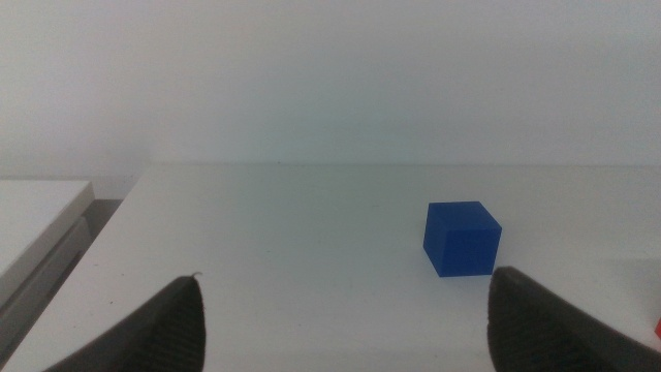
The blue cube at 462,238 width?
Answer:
~7.0 cm.
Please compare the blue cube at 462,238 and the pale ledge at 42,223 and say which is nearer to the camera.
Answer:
The blue cube.
